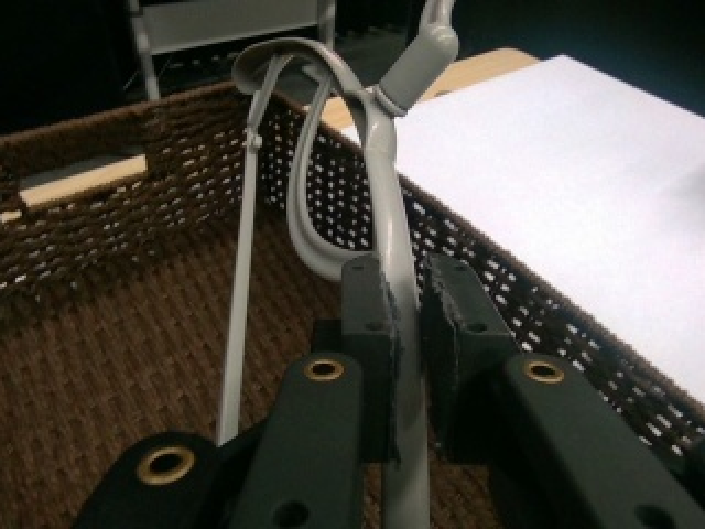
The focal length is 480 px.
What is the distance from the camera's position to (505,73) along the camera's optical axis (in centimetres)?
74.6

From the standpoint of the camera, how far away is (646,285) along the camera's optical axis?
0.418 meters

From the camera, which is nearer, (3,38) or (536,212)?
(536,212)

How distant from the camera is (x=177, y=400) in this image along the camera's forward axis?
0.304 m

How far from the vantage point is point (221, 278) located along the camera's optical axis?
14.74 inches

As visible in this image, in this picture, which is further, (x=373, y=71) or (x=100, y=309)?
(x=373, y=71)

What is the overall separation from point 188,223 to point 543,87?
0.542 meters

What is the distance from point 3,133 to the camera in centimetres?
141.2

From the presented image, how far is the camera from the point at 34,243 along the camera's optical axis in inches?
12.95

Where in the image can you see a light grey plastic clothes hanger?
[386, 221]

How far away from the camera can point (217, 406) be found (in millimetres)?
300

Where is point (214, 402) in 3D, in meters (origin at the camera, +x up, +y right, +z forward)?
(-0.086, -0.086, 0.301)

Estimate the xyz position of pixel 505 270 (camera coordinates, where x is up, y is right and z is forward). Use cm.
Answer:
(-0.3, 7.9, 24.5)

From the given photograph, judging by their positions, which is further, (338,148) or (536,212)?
(536,212)

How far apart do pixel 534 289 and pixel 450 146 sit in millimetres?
346

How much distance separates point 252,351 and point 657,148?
0.559 meters

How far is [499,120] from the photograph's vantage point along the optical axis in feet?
1.969

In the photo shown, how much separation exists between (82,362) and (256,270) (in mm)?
134
